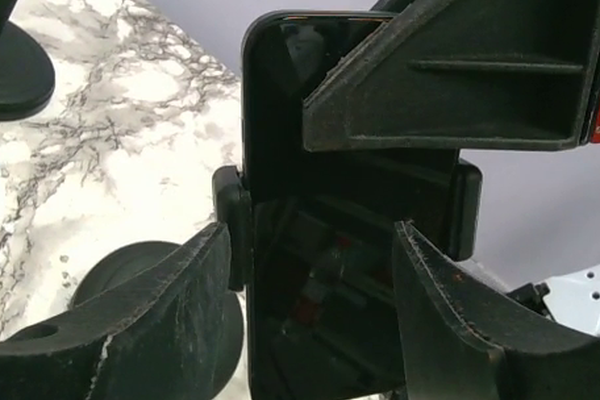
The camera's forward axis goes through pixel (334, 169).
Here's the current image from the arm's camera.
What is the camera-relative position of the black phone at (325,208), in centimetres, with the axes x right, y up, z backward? (-0.3, -1.2, -16.4)
